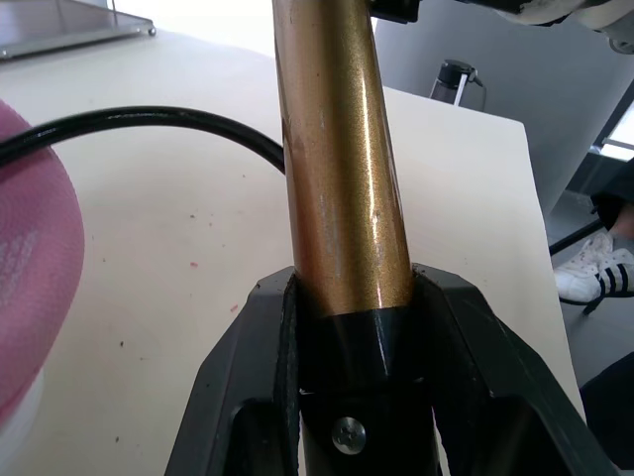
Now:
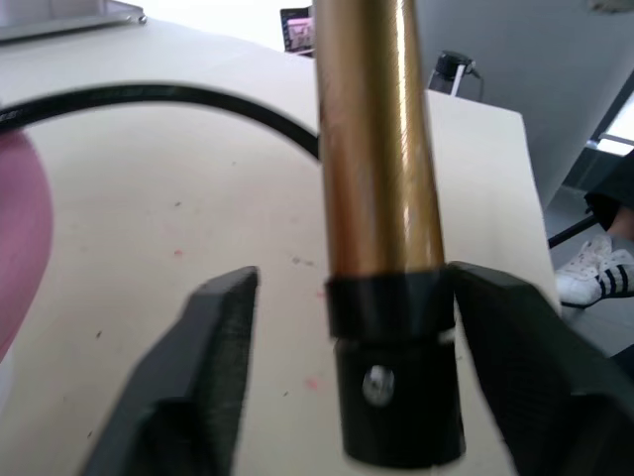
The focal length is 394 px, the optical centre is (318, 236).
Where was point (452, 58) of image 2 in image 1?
[455, 66]
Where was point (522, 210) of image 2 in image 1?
[524, 222]
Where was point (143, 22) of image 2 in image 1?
[152, 34]
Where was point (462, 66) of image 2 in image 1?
[464, 76]
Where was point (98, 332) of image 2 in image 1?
[121, 342]
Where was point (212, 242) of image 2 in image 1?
[227, 255]
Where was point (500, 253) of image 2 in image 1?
[503, 264]
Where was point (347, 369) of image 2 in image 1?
on the gripper
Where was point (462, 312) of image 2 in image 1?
on the gripper
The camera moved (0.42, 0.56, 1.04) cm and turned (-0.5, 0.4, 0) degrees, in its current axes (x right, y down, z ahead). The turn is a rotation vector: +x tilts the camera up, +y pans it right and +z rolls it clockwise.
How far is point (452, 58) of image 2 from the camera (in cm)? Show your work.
Same point in image 1: (455, 66)
Lens distortion: small
Corrected for the turn = (455, 66) rotated by (0.5, -0.4, 0) degrees = (452, 62)
Parallax in y = 62 - 58 = 4 px, too small to triangulate
Depth by eye: about 73.7 cm
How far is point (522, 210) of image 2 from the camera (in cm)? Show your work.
Same point in image 1: (524, 222)
Lens distortion: small
Corrected for the turn = (524, 222) rotated by (0.5, -0.4, 0) degrees = (521, 219)
Parallax in y = 219 - 210 = 9 px, too small to triangulate
Depth by eye: about 30.4 cm
